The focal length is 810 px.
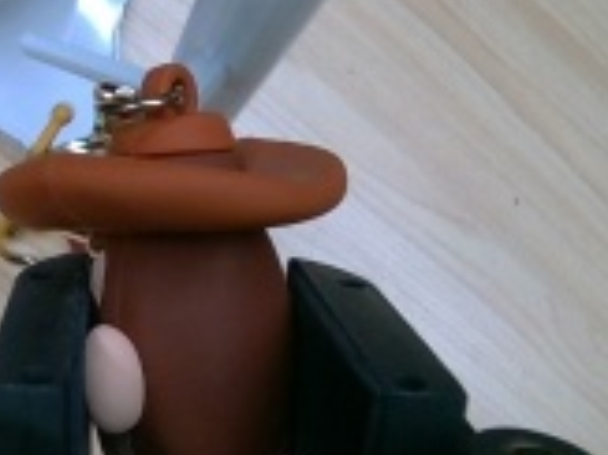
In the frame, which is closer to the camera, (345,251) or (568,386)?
(345,251)

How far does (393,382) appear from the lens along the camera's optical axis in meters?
0.079

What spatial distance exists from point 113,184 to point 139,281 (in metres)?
0.012

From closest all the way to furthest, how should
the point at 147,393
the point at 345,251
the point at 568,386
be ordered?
1. the point at 147,393
2. the point at 345,251
3. the point at 568,386

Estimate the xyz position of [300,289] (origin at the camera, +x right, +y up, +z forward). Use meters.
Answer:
(-0.001, -0.008, 0.100)

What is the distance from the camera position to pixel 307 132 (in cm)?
37.1

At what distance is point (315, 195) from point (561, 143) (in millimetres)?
338

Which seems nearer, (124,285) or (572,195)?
(124,285)

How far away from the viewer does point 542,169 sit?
406 mm

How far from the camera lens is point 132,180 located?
0.287ft

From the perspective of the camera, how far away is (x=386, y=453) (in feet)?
0.256

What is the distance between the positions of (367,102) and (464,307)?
101 millimetres

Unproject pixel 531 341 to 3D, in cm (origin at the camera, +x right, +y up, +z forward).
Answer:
(9.9, -5.2, 39.1)

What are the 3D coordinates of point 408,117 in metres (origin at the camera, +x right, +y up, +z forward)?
(0.044, 0.048, 0.388)

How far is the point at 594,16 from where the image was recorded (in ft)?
1.403

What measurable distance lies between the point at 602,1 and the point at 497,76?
6.7cm

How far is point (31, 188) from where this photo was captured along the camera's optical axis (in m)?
0.091

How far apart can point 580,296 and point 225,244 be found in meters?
0.336

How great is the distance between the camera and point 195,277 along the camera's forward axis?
0.304 feet

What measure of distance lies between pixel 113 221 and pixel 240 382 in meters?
0.023

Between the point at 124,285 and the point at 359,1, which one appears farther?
the point at 359,1

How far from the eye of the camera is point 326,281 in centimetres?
10.2

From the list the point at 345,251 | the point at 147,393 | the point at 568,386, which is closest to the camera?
the point at 147,393
